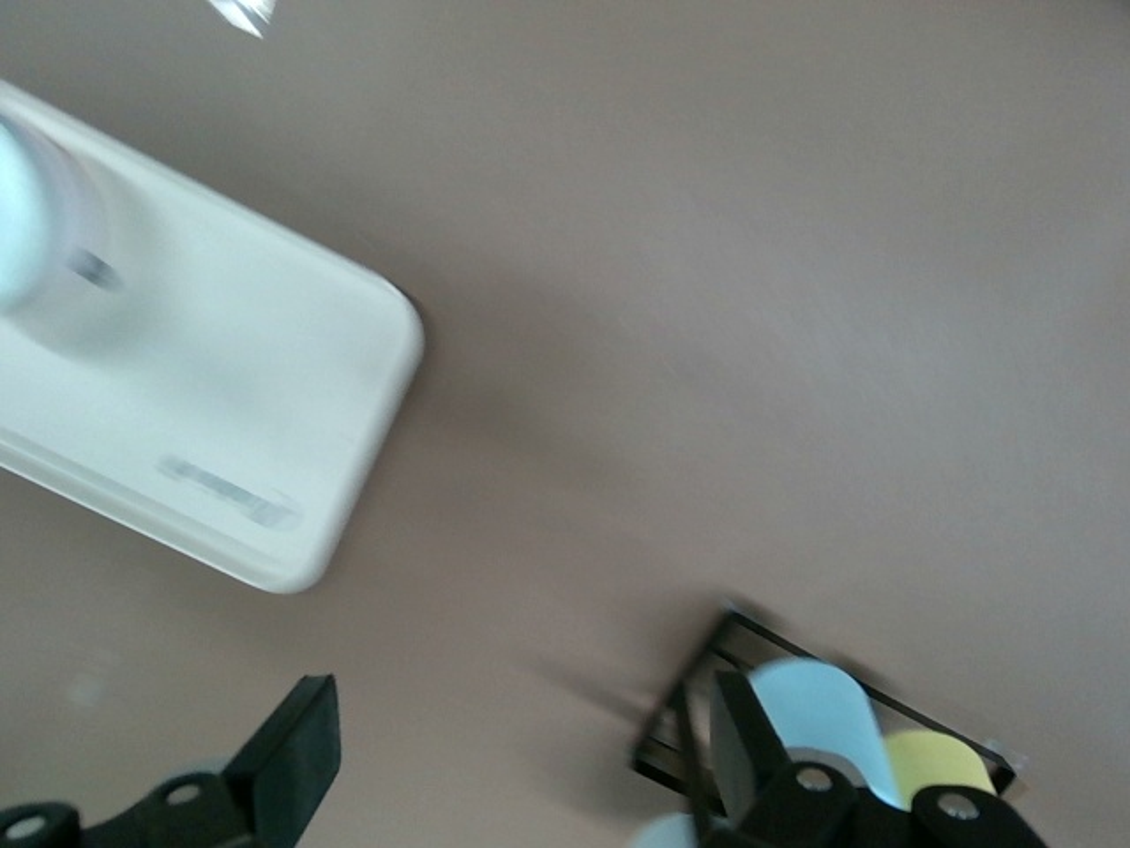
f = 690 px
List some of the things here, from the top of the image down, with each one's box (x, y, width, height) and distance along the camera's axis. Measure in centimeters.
white plastic tray: [0, 83, 424, 509]; 42.8 cm
light blue cup: [749, 657, 155, 152]; 35.3 cm

